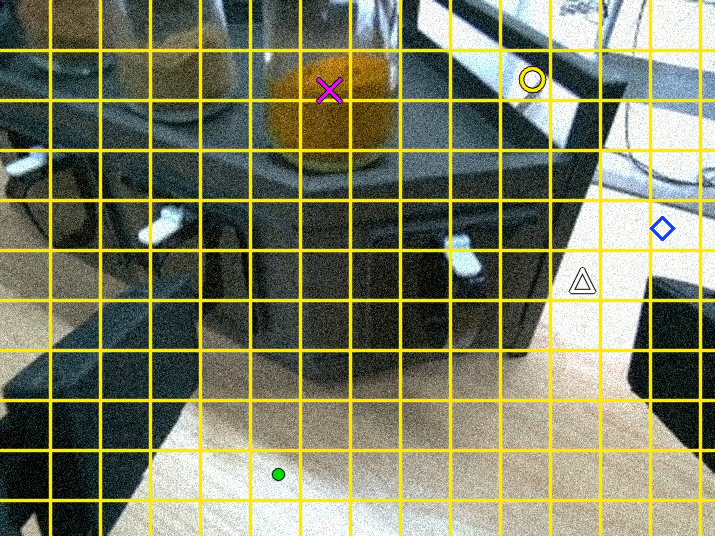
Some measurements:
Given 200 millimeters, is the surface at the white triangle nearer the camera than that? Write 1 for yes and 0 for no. 0
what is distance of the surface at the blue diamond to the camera 370 millimeters
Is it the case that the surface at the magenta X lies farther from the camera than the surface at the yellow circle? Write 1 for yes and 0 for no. 0
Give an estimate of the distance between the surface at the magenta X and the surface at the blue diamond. 310 millimeters
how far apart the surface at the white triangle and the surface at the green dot 228 millimeters
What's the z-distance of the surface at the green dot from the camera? 213 millimeters
